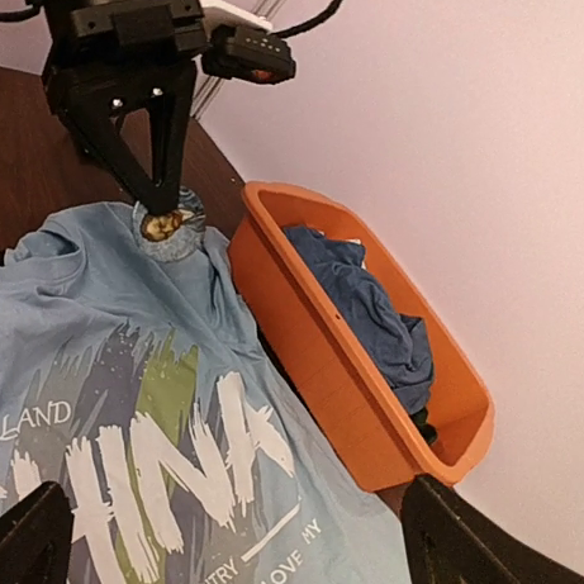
(1) State whether the T-shirt @ (94,368) lies to the right or left of the orange bin @ (370,431) as seen in the image.
Solution: left
(2) Would the fingertips undershoot the level of the T-shirt @ (94,368) were the gripper moved 4 in forward along its axis? Answer yes or no.
Solution: Yes
